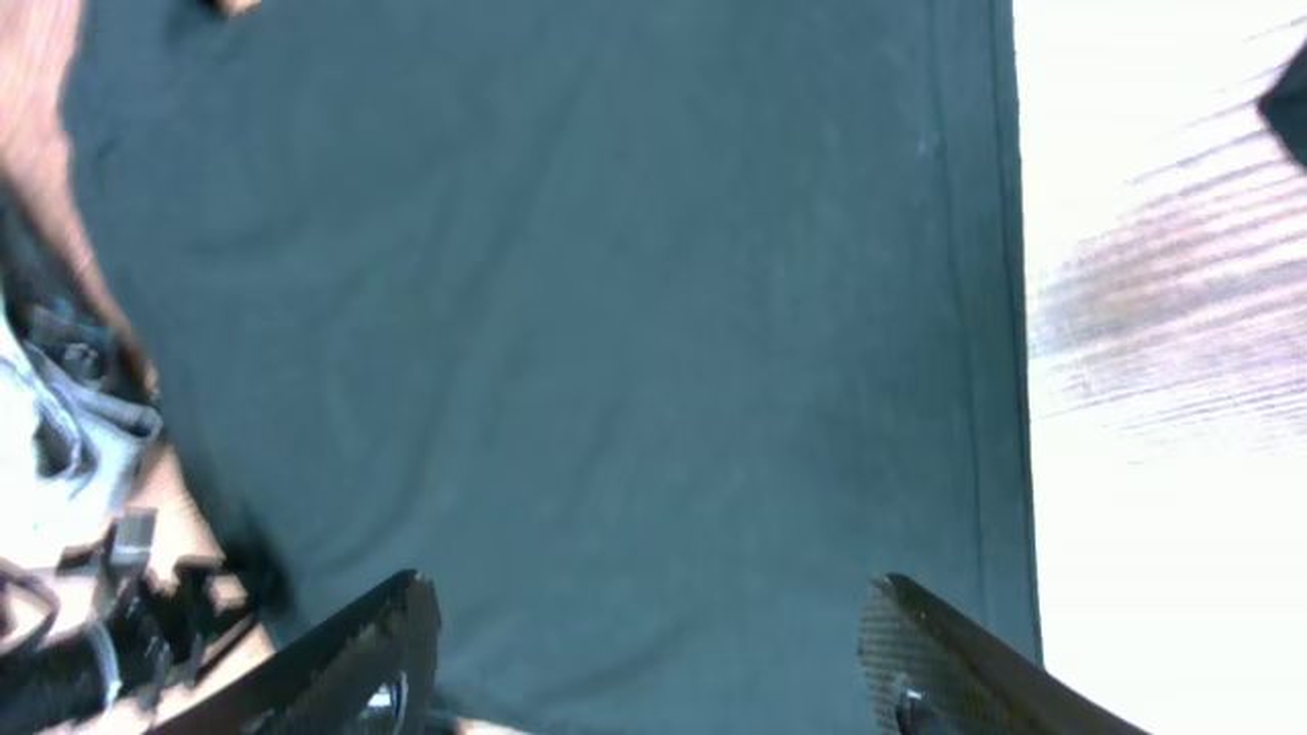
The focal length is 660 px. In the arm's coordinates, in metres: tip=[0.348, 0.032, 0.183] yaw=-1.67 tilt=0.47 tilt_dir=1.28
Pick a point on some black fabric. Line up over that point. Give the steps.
Black fabric: at (560, 262)
Going straight down, the gripper lands at: (872, 308)
Offset right in the image ≈ -0.146 m
Offset up in the image ≈ 0.005 m
Image right, in the arm's axes = (cos(yaw), sin(yaw)) = (cos(-1.67), sin(-1.67)) = (-0.099, -0.995)
Image up, in the arm's axes = (-sin(yaw), cos(yaw)) = (0.995, -0.099)
Move = offset right × image right + offset up × image up = -0.146 × (-0.099, -0.995) + 0.005 × (0.995, -0.099) = (0.019, 0.145) m
New position = tip + move = (0.348, 0.032) + (0.019, 0.145) = (0.367, 0.177) m
Distance to move = √(0.019² + 0.145²) = 0.146 m
Lined up to begin with (within 0.02 m)? 0.146 ≥ 0.02, so no
